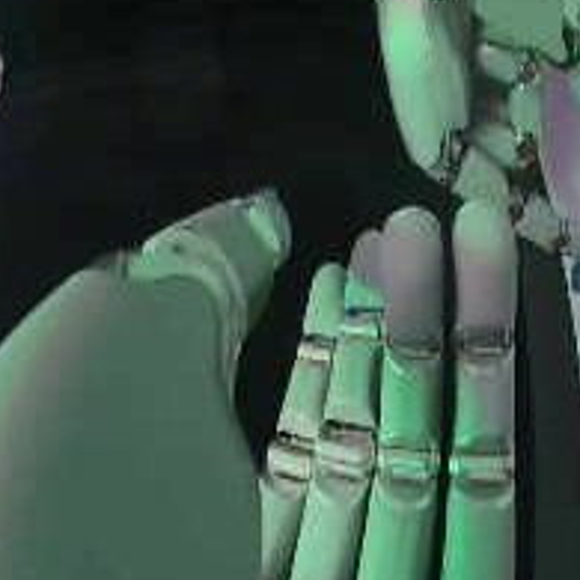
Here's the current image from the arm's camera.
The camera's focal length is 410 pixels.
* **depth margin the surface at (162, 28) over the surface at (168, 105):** 0.20 metres.
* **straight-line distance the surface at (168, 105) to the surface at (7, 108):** 0.74 metres.
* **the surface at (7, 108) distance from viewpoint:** 1.23 metres.
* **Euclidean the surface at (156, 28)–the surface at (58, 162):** 0.53 metres.
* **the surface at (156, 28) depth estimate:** 1.26 metres.
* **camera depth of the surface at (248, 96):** 1.02 metres.
